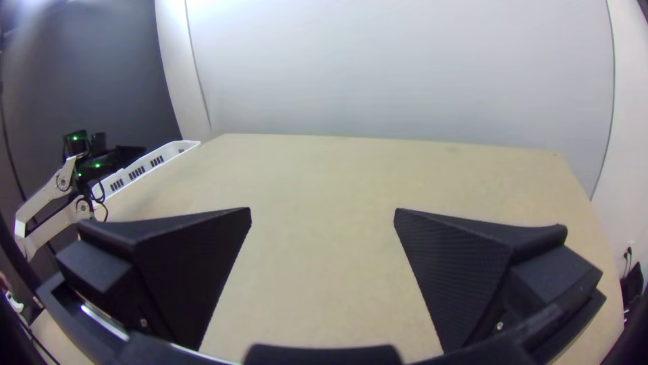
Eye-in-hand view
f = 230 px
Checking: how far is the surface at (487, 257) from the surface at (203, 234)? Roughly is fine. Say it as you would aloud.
Eighty-five millimetres.

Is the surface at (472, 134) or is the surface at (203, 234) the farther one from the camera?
The surface at (472, 134).

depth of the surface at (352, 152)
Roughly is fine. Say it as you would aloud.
Five hundred sixty-two millimetres.

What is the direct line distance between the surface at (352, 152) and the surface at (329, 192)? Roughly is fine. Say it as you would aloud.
One hundred seventy-two millimetres.

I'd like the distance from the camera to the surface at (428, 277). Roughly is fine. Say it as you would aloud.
Seventy-three millimetres.

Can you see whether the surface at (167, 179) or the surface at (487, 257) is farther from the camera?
The surface at (167, 179).

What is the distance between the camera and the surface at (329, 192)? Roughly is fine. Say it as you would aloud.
Four hundred seventeen millimetres.

